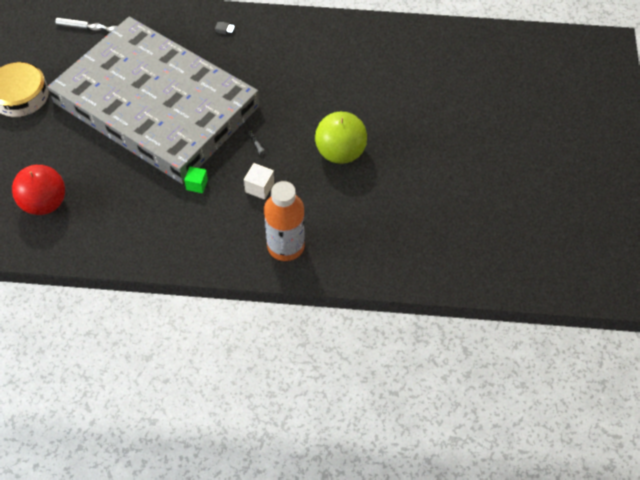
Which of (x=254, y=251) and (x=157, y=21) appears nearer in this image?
(x=254, y=251)

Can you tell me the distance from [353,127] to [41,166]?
17.18 inches

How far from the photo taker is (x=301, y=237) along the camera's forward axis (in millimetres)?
1175

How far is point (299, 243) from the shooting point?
1180mm

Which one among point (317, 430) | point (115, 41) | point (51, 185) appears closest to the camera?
point (51, 185)

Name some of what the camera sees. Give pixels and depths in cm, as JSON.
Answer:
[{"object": "box", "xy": [155, 98], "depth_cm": 130.2}]

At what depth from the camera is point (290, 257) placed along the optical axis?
119.7 cm

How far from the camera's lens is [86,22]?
1.417m

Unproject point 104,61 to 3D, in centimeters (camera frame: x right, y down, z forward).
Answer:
(-32.9, -27.2, 134.0)

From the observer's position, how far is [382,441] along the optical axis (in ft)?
6.214

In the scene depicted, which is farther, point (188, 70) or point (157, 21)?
point (157, 21)

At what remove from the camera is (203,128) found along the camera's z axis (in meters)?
1.274

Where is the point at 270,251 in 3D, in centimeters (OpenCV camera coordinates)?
(-6.8, 1.6, 120.2)

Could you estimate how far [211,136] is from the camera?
126.6cm

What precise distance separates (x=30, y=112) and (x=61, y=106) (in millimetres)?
46

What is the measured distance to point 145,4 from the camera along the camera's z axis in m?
1.457

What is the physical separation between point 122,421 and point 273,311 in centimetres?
41.9

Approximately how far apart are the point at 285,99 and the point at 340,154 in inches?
6.50
